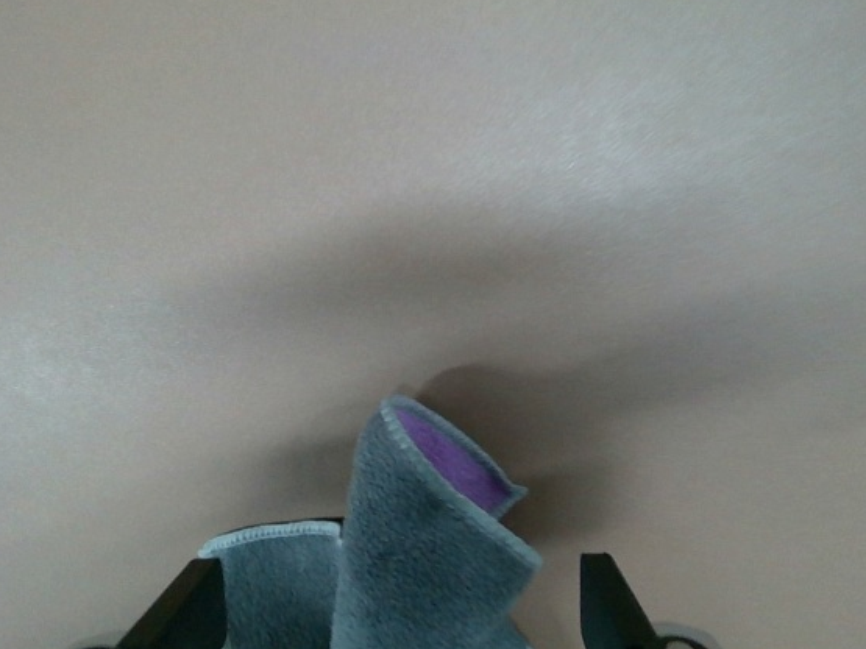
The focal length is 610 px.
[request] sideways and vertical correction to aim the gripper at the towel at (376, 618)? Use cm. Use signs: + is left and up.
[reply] 1.1, -3.3
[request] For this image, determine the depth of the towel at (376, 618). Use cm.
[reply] 19.6
